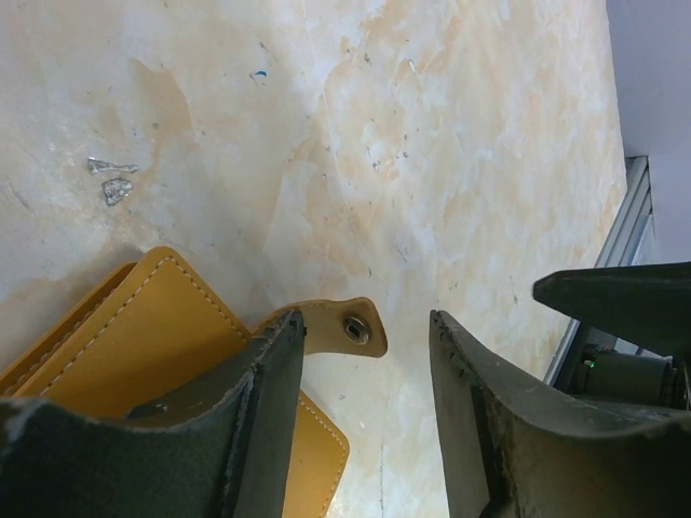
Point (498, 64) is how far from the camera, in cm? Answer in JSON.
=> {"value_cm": 26.1}
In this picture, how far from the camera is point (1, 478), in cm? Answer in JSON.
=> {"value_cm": 3.3}
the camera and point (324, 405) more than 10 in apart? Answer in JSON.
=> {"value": false}
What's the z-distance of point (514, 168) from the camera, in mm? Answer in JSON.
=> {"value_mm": 284}
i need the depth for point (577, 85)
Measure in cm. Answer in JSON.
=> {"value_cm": 35.8}
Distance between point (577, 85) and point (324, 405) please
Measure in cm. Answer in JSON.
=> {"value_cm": 32.7}
